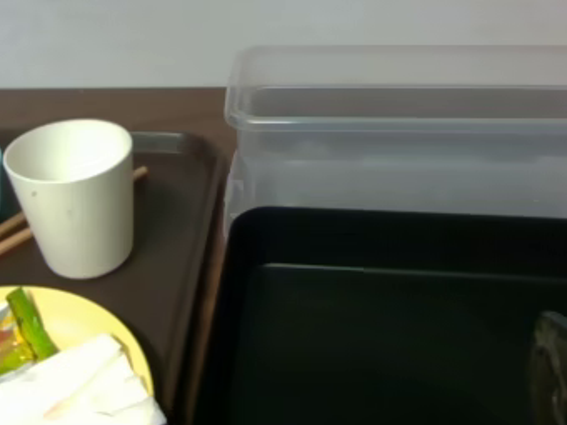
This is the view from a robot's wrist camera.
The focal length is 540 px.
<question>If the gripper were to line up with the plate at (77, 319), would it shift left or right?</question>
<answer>Left.</answer>
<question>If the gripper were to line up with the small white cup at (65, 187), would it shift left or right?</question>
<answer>Left.</answer>
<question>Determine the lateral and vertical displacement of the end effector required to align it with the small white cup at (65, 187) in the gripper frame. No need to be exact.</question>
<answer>0.10 meters left / 0.07 meters down.</answer>
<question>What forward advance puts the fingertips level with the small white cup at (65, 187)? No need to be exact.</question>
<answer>0.19 meters.</answer>
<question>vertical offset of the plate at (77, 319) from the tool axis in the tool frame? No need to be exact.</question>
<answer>0.14 meters down.</answer>
